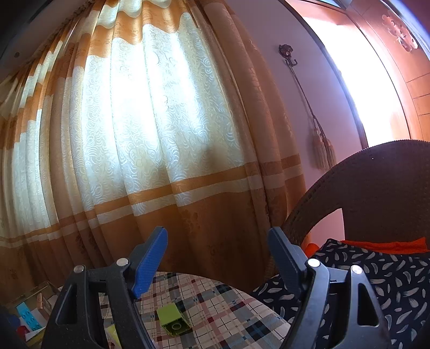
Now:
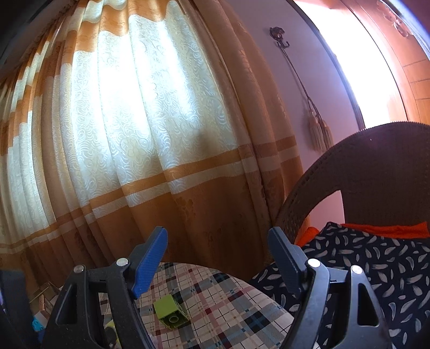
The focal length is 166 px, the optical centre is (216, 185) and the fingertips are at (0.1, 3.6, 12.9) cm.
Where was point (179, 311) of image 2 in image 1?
[182, 318]
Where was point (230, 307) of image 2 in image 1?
[232, 317]
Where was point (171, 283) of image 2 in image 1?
[173, 292]
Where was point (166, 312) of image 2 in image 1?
[168, 319]
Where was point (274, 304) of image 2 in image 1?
[274, 315]
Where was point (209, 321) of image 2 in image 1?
[211, 329]
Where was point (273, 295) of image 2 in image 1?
[272, 308]
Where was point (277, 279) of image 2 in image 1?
[277, 293]
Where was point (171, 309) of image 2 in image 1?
[174, 317]
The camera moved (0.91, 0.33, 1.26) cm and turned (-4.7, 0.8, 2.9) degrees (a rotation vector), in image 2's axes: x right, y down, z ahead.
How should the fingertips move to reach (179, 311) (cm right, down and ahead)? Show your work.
In image 1: (182, 318)
Lens distortion: too large to triangulate
Estimated depth ≈ 16.0 cm
Right of the camera ≈ -4.7 cm
Down from the camera ≈ 16.0 cm
From the fingertips = (right, down, depth) - fingertips = (-4.7, 16.0, 16.0) - (0.1, 3.6, 12.9) = (-4.8, 12.4, 3.1) cm
Between the fingers? no
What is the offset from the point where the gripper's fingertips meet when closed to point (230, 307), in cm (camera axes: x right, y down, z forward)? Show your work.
In image 1: (232, 317)
Lens distortion: too large to triangulate
Estimated depth ≈ 16.6 cm
Right of the camera ≈ 1.7 cm
Down from the camera ≈ 15.5 cm
From the fingertips = (right, down, depth) - fingertips = (1.7, 15.5, 16.6) - (0.1, 3.6, 12.9) = (1.6, 11.9, 3.7) cm
Between the fingers? no
